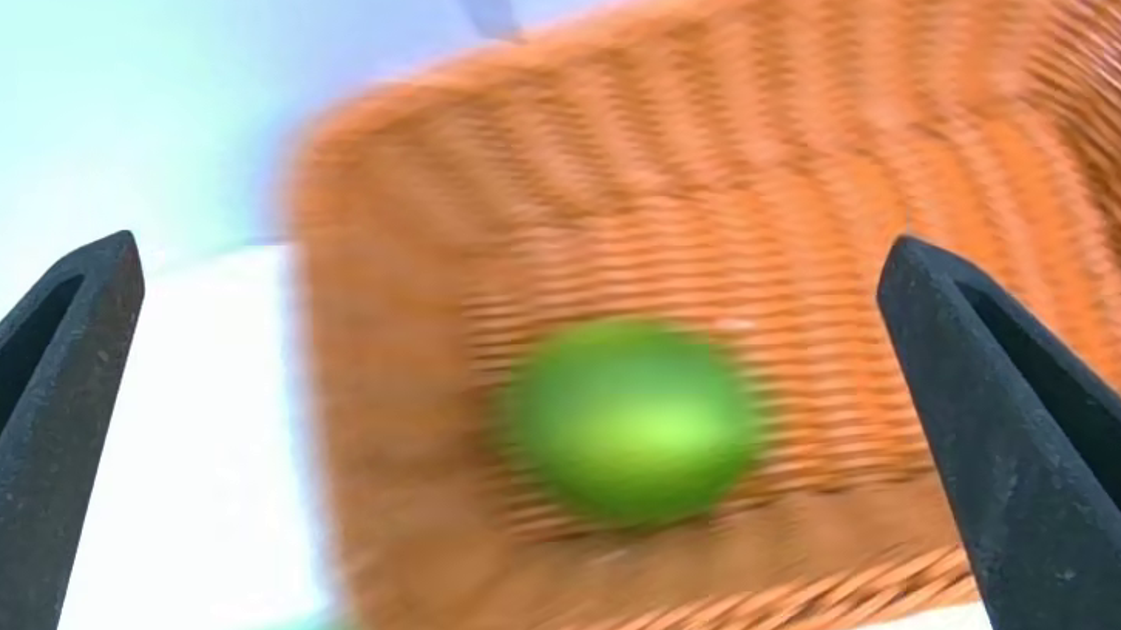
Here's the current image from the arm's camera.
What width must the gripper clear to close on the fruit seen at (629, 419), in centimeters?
8.5 cm

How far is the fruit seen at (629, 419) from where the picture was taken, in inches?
11.9 in

